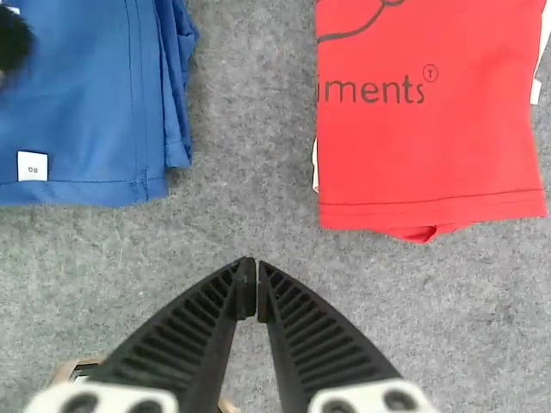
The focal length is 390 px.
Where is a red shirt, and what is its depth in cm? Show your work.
Position in the image: (421, 112)
Endpoints: (317, 121), (529, 121)
Size in the image = 529 - 317 = 212 px
Physical size ≈ 13.5 cm
Distance from the camera = focal length · physical size / size in the image = 390 · 13.5 / 212 = 24.8 cm
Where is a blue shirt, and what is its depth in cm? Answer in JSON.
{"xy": [85, 95], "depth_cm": 22.0}
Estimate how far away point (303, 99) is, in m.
0.264
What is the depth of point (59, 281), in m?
0.251
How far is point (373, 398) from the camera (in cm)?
7.2
